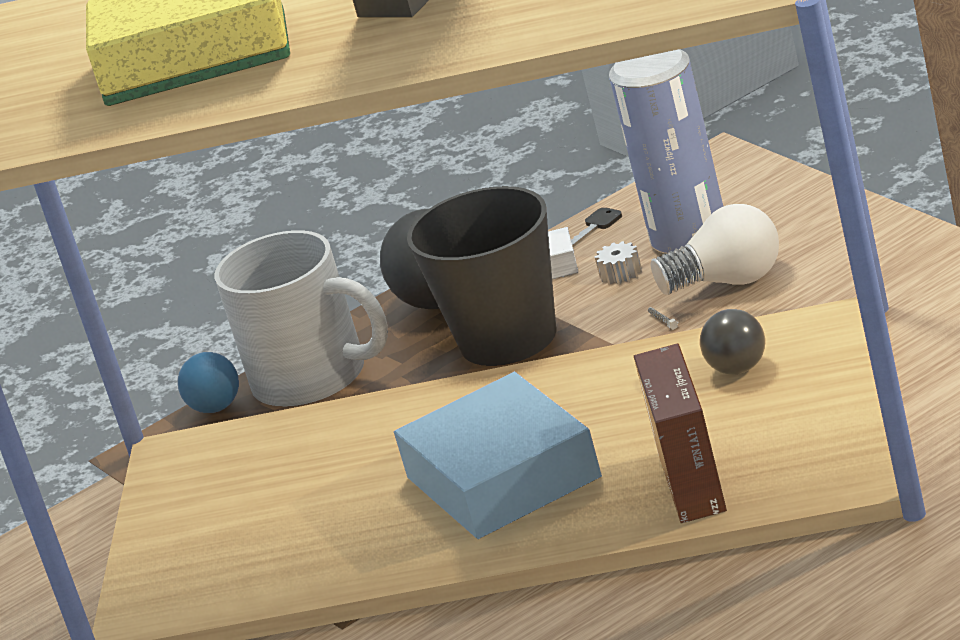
From the lens, the cup located at (490, 271) is about 6.5 ft away.
From the lens, the box located at (497, 454) is about 6.0 ft away.
From the lens, the can located at (666, 146) is about 6.7 ft away.
Ranking the surface at (474, 123) and the mug located at (295, 318) by depth, the farther comes out as the surface at (474, 123).
Straight-line distance, the mug located at (295, 318) to the can located at (666, 146): 0.9 ft.
